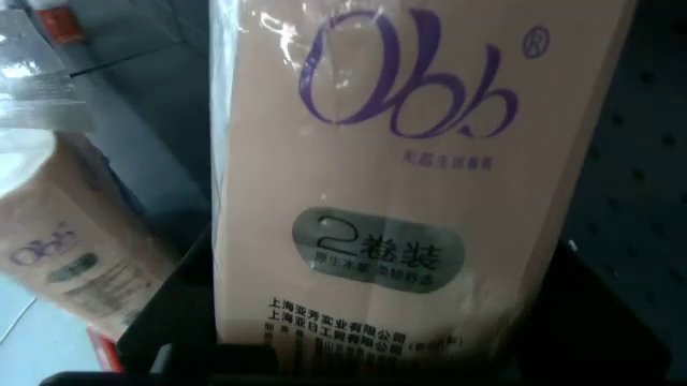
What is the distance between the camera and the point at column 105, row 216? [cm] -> The distance from the camera to the point at column 105, row 216 is 21.2 cm.
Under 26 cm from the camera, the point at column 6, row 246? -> yes
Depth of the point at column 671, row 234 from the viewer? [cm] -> The camera sees the point at column 671, row 234 at a depth of 18.8 cm.
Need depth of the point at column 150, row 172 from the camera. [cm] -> The point at column 150, row 172 sits 47.1 cm from the camera.
